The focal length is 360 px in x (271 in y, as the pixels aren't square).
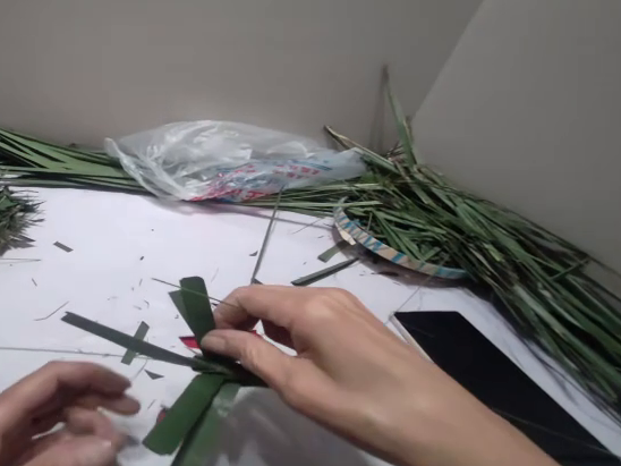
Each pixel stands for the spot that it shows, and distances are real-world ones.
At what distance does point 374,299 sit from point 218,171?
0.283m

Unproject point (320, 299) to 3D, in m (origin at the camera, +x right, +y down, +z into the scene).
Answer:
(0.002, 0.040, 0.195)

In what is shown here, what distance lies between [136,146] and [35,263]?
0.831ft

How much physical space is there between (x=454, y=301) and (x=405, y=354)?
1.085ft

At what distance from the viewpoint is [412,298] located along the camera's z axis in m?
0.490

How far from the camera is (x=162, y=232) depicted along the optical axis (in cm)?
45.3

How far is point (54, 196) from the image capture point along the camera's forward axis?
0.445 meters

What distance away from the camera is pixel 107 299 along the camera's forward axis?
0.344 meters

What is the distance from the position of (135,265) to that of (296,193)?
0.295 m

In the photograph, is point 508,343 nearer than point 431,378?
No

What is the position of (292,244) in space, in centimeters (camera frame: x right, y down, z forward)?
(-2.3, 1.9, 50.8)

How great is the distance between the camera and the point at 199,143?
1.467 ft

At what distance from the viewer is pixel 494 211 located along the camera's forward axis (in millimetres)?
550

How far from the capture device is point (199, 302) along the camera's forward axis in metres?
0.210

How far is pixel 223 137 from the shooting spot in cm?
47.0

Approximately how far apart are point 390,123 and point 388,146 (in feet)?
0.179

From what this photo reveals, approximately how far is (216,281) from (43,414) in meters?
0.228

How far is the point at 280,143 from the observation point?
23.21 inches

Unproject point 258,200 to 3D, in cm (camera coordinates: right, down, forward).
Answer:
(-7.1, -6.1, 54.9)
